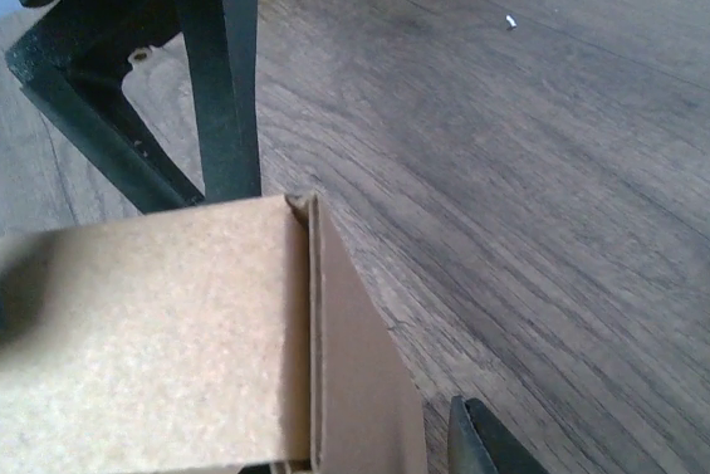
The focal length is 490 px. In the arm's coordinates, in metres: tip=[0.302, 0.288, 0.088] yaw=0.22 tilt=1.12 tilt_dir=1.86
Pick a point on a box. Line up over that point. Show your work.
Box: pixel (186, 346)
Going straight down, the gripper lands at: (391, 428)
Offset right in the picture ≈ -0.017 m
Offset up in the picture ≈ -0.006 m, after correcting for the viewing angle (in raw pixels, the point is above the landing spot)
Picture right, in the arm's axes = (cos(yaw), sin(yaw)) = (cos(0.22), sin(0.22)) = (0.976, 0.218)
Picture up, in the arm's axes = (-sin(yaw), cos(yaw)) = (-0.218, 0.976)
Move = offset right × picture right + offset up × picture up = -0.017 × (0.976, 0.218) + (-0.006) × (-0.218, 0.976) = (-0.015, -0.010) m
New position = tip + move = (0.302, 0.288) + (-0.015, -0.010) = (0.287, 0.278) m
Distance to move = √((-0.015)² + (-0.010)²) = 0.018 m
Already lined up (within 0.02 m)? 0.018 < 0.02, so yes
